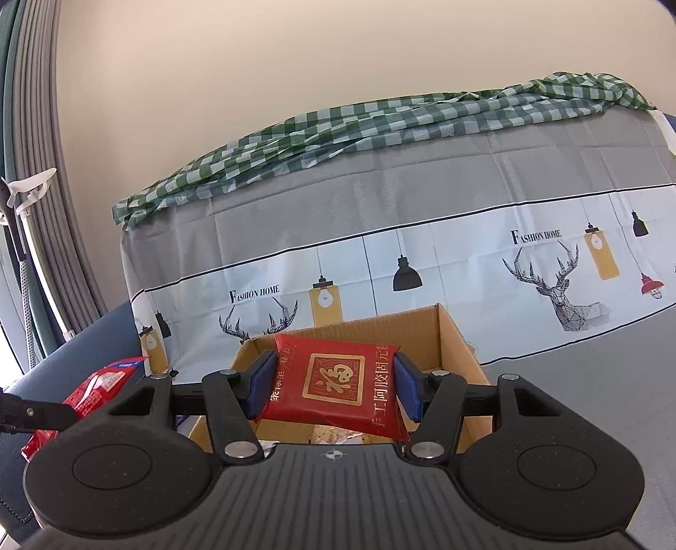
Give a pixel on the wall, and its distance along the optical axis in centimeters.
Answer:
(295,55), 69.5 centimeters

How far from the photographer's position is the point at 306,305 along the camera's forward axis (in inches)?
25.40

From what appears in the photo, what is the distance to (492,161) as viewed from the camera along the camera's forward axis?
58.2cm

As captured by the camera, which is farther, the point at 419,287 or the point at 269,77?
the point at 269,77

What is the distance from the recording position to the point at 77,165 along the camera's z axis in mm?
820

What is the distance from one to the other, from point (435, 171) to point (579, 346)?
1.440ft

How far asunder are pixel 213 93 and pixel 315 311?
2.250ft

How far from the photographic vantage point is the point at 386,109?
2.187ft

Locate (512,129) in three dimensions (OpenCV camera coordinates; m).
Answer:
(0.400, -0.349, 0.571)

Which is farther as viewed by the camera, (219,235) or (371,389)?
(219,235)

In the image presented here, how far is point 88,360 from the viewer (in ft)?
1.51

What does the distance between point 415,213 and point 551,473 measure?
0.61 meters

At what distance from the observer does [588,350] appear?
0.38 meters

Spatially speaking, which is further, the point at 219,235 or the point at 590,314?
the point at 219,235

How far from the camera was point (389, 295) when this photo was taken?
618 millimetres

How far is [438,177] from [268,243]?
38.4cm

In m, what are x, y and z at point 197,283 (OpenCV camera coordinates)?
(-0.318, -0.001, 0.684)

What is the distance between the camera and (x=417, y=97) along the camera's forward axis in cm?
69.7
